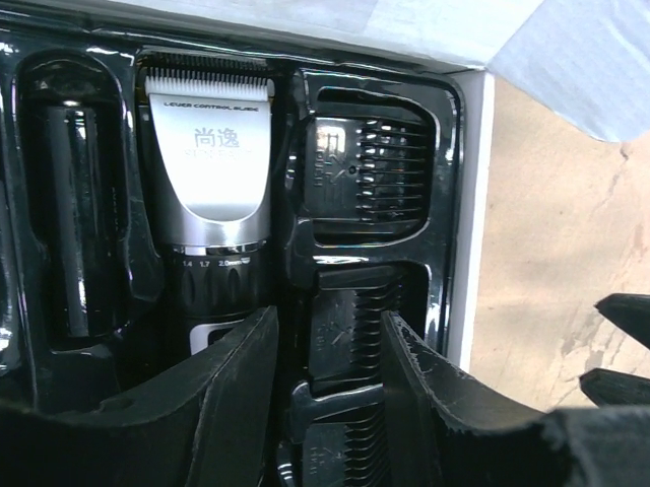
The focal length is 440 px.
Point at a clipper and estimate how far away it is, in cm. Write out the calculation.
Location: (205, 116)
Edge pixels: (153, 210), (269, 210)
Span in pixels = 269 - 153 = 116 px
True span ≈ 3.6 cm
Depth = focal length × true span / span in pixels = 440 × 3.6 / 116 = 13.7 cm
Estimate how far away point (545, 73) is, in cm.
15.2
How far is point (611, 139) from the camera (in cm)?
15.3
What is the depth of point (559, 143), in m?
0.282
